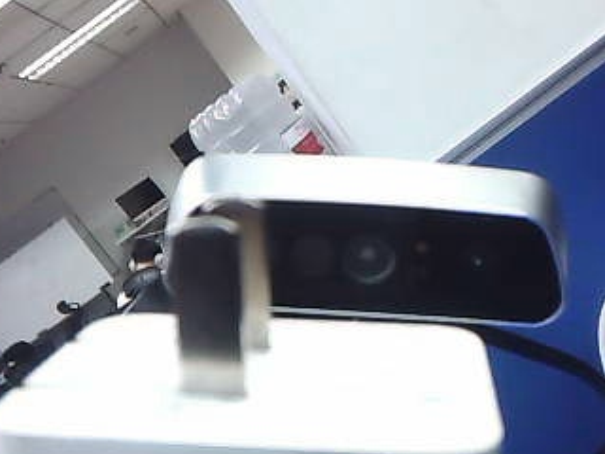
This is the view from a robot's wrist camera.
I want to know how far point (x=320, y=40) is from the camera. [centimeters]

166.8 cm, roughly.

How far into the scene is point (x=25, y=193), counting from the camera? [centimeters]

Depth: 567.9 cm.

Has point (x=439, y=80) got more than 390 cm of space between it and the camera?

no

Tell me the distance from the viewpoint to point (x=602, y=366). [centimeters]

Close to 64.5 cm.

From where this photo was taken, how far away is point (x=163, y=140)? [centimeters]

It's about 567.7 cm away.

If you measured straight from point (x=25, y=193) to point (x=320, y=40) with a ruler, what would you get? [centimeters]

The distance is about 440.7 cm.

